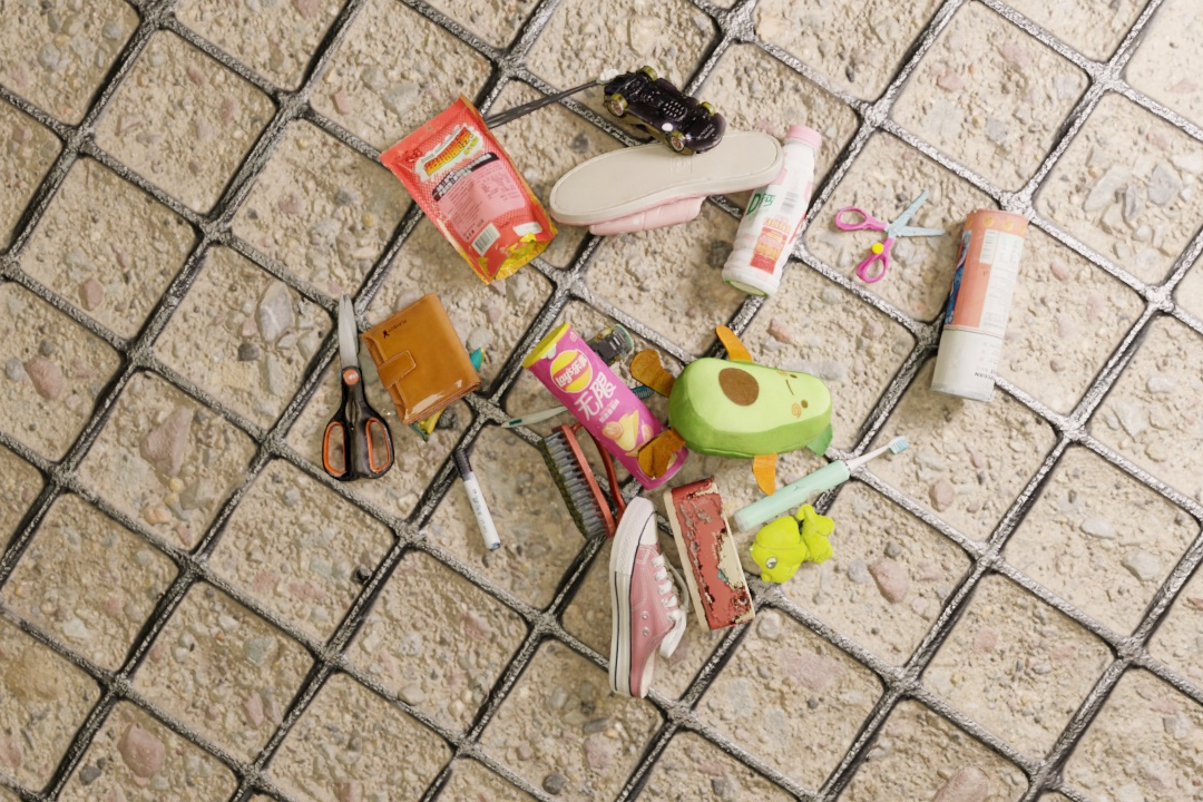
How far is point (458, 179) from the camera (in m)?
1.169
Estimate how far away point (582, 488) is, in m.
1.177
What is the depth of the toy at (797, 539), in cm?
121.5
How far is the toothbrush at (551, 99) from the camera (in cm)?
121.9
